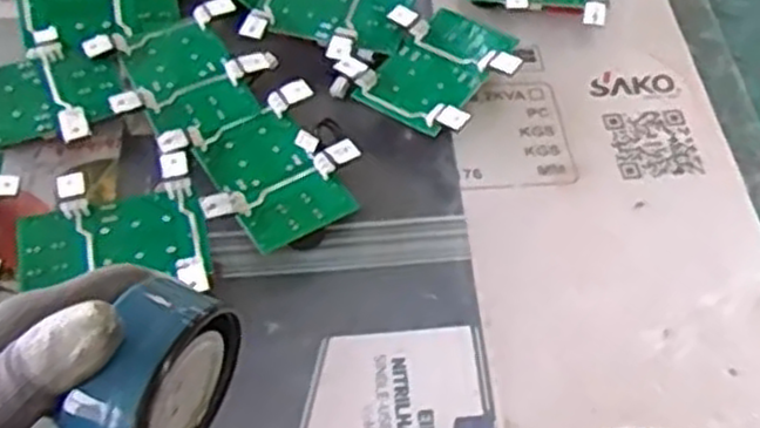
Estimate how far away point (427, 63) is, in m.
0.601
